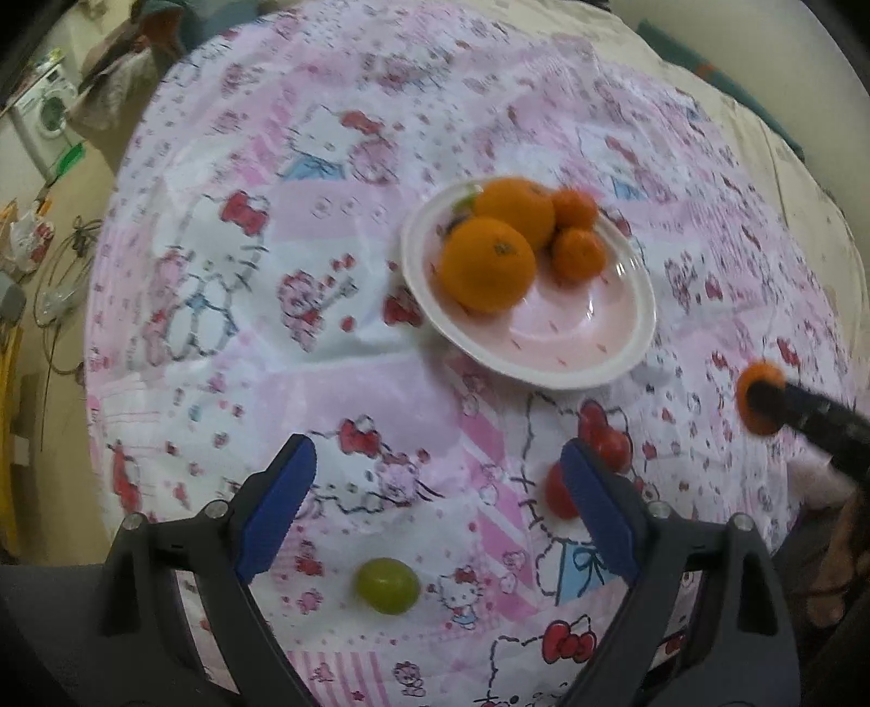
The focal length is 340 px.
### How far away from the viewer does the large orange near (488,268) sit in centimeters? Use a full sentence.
The distance from the camera to the large orange near (488,268) is 18.7 cm.

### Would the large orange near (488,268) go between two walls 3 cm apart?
No

